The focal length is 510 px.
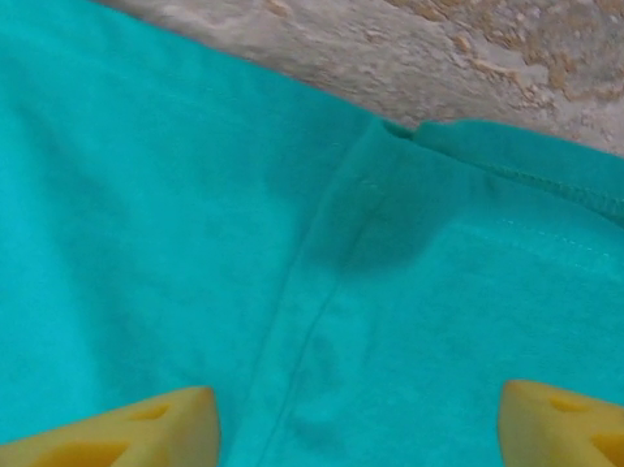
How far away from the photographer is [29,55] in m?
0.164

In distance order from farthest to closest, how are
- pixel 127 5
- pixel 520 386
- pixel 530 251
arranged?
pixel 127 5, pixel 530 251, pixel 520 386

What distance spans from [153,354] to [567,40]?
0.153 metres

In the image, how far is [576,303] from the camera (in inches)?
5.39

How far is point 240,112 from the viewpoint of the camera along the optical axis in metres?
0.153

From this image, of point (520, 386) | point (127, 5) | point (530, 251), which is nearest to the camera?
point (520, 386)

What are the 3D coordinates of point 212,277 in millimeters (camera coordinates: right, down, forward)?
(-29, 13, 156)

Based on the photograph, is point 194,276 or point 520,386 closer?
point 520,386

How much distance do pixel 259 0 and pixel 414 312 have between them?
0.344 feet

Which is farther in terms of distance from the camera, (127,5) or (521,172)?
(127,5)

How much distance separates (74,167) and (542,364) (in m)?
0.152

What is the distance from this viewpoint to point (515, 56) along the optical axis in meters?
0.141

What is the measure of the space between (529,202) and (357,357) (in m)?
0.066

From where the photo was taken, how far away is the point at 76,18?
0.161m

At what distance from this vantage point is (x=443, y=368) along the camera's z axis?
0.476ft

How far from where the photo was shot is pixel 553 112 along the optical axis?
0.462ft

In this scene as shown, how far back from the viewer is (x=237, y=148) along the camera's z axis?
15.4 centimetres

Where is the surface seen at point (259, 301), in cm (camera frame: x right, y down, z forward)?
(-1.5, 2.0, 15.4)

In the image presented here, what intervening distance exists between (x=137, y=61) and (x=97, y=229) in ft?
0.174

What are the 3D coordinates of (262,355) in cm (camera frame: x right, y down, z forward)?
(-1.4, 3.6, 15.4)

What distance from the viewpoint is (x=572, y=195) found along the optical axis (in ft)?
0.452

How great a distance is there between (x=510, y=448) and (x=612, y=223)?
0.257 feet
